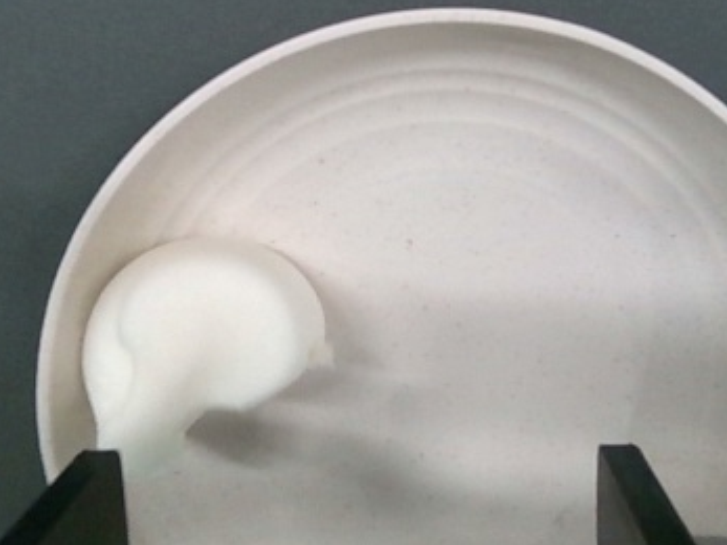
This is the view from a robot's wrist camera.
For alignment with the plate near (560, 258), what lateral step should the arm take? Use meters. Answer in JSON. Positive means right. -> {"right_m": 0.049}
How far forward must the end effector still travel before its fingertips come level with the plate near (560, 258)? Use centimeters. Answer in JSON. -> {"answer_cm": 5.4}
